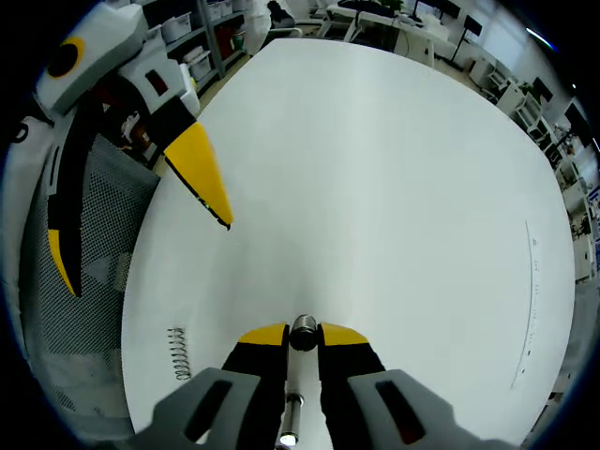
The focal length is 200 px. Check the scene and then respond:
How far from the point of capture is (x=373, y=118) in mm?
223

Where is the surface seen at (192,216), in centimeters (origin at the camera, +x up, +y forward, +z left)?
(1.7, 18.1, 11.5)

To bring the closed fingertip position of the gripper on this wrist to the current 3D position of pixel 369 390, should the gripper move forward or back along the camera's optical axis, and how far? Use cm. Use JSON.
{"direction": "back", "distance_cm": 8.0}

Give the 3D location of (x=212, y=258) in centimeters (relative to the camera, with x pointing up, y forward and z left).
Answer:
(-2.4, 16.7, 8.4)

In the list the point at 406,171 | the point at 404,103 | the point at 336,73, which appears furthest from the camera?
the point at 336,73

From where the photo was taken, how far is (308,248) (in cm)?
17.0

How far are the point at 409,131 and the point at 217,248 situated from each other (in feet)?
0.90

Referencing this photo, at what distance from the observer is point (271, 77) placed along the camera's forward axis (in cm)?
26.1

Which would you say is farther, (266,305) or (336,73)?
(336,73)

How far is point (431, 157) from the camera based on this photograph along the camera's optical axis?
20.4 centimetres

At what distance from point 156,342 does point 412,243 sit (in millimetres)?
280

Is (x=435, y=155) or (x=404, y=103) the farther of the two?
(x=404, y=103)

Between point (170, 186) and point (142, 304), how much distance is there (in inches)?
5.57

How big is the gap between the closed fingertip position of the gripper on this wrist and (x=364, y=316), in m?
0.05

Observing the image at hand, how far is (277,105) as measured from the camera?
0.759 feet

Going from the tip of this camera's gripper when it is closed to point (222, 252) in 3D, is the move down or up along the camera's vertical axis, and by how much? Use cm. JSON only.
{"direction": "up", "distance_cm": 4.3}

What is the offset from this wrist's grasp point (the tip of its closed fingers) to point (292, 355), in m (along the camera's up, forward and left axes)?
(-0.041, 0.016, 0.014)

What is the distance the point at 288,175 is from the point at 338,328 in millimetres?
150

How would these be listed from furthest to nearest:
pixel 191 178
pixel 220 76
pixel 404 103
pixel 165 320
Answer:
pixel 220 76
pixel 404 103
pixel 165 320
pixel 191 178

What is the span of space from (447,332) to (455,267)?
0.224ft

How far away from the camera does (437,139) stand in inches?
8.51

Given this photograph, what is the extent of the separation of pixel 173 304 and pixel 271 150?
0.628 feet

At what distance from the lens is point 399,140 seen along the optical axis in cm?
21.1

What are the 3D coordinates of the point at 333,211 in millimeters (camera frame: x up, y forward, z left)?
(19, 180, -27)

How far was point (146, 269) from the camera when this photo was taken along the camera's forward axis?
6.40 inches

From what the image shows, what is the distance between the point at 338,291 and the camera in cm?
15.8
